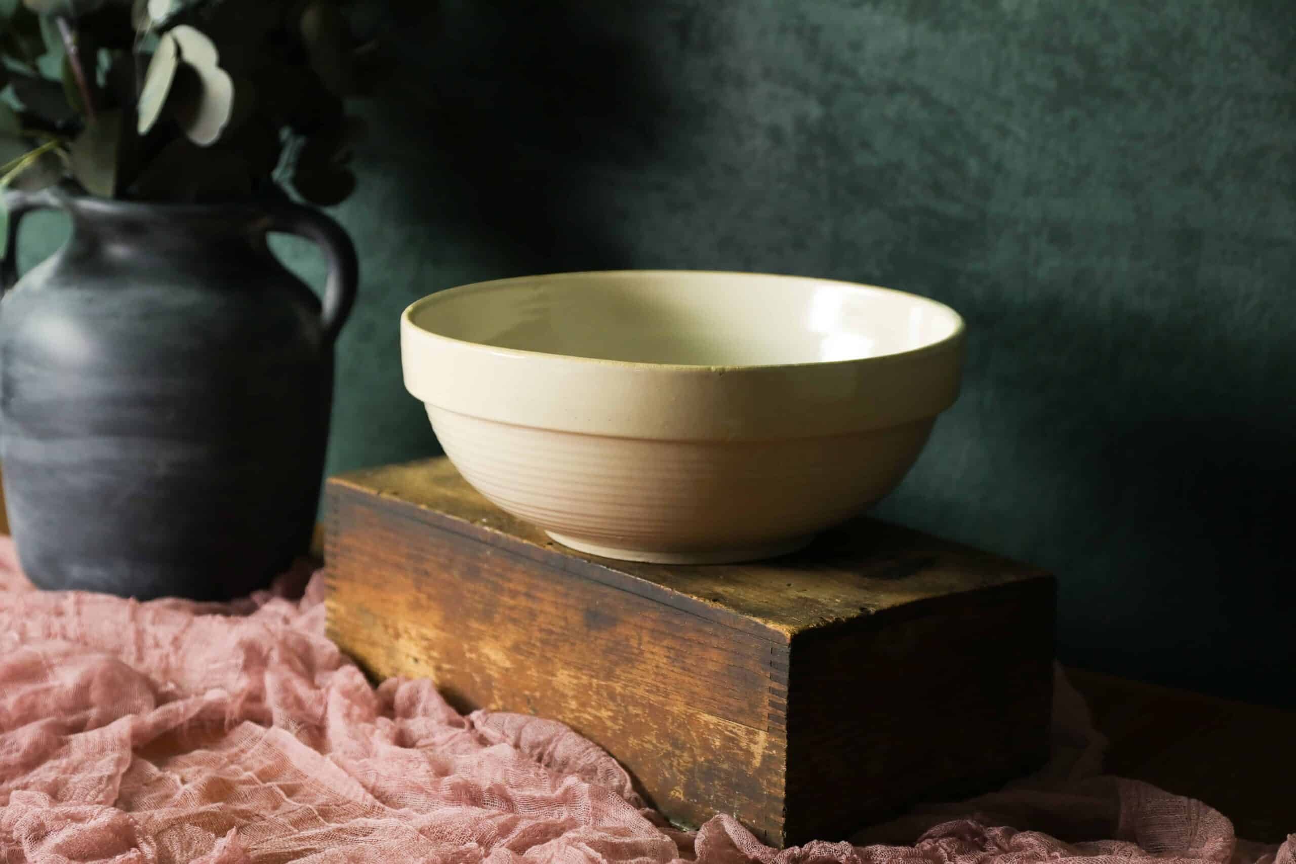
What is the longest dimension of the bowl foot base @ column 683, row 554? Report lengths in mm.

128

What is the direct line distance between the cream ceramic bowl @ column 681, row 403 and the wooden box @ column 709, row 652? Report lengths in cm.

11.8

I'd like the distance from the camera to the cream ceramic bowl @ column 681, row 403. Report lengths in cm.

95.8

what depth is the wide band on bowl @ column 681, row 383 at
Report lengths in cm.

95.6

